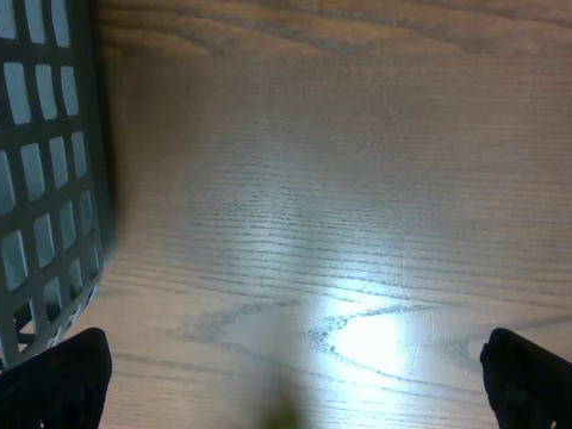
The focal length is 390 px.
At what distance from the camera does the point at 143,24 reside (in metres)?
0.253

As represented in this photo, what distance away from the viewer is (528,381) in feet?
0.242

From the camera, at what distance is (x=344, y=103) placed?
0.842ft

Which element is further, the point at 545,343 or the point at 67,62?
the point at 545,343

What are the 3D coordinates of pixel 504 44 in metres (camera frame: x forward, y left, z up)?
(0.236, -0.136, 0.105)

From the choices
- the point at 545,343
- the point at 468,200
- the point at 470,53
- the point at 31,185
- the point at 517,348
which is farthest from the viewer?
the point at 545,343

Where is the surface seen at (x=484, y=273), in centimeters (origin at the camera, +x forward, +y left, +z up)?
(28.5, -14.8, -4.4)

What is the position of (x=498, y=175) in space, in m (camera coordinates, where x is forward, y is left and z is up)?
(0.261, -0.146, 0.027)

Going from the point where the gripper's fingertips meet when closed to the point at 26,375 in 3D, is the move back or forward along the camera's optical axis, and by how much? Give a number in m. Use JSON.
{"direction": "back", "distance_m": 0.024}

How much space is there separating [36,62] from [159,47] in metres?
0.088

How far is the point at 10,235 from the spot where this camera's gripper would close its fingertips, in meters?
0.145

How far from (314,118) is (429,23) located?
92 millimetres

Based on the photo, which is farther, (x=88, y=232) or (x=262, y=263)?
(x=262, y=263)

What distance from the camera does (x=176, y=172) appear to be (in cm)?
28.3

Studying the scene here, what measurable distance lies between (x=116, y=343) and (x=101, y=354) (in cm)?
27.6

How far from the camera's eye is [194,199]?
289 mm

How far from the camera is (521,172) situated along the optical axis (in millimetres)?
259

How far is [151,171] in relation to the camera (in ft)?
0.935

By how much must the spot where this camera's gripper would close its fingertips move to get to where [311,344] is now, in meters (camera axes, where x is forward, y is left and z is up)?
(0.224, -0.020, -0.074)

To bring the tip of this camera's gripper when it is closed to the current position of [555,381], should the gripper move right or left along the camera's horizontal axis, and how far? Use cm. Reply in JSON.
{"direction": "right", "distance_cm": 4.8}

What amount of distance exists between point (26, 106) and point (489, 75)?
260 millimetres

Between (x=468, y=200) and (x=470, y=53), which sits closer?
(x=470, y=53)

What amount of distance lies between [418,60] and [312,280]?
172 mm

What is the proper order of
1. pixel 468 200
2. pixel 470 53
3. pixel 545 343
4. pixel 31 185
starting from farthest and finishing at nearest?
pixel 545 343 > pixel 468 200 > pixel 470 53 > pixel 31 185

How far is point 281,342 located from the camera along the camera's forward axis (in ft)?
1.055

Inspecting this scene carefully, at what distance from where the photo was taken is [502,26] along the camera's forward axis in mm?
233

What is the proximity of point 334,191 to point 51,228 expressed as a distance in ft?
0.573
